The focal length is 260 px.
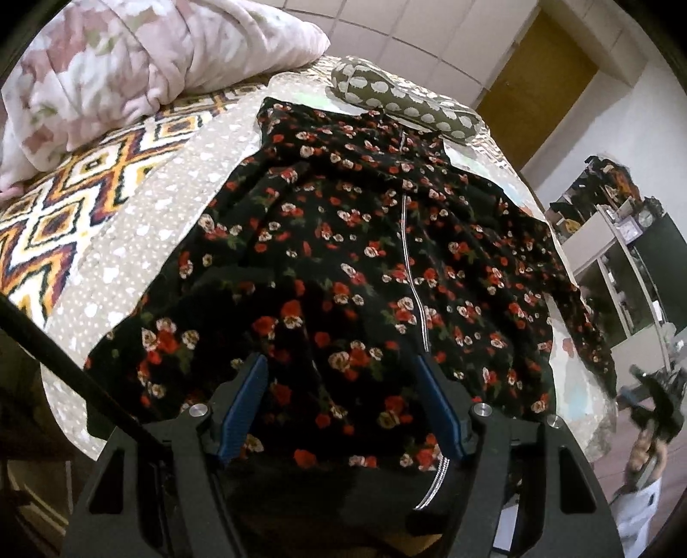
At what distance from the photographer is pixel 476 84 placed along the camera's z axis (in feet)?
5.068

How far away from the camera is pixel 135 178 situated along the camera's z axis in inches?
9.14

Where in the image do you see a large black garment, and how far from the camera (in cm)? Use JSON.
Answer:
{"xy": [365, 266], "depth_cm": 25.6}

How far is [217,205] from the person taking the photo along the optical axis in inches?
7.16

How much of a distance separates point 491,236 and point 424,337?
0.260 meters

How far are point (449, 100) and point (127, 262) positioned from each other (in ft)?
2.874

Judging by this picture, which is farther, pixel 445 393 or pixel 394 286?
pixel 394 286

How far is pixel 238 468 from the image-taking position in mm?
126

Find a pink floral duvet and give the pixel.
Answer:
(129, 73)

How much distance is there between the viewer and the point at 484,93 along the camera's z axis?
1970 mm

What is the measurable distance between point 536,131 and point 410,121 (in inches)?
119.36

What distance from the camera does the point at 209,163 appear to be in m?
0.271

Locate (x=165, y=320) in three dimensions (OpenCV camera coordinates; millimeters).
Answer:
(-99, 18, 123)

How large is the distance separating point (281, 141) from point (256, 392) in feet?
0.869

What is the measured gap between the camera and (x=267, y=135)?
0.875 ft

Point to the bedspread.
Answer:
[65, 223]

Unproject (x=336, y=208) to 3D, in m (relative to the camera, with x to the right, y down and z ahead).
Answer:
(-0.007, -0.089, 0.289)

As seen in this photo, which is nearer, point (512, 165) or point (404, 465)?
point (404, 465)

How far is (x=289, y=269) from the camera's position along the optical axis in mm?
199

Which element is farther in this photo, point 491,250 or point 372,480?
point 491,250

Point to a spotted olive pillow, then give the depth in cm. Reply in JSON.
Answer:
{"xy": [404, 103], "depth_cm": 53.3}
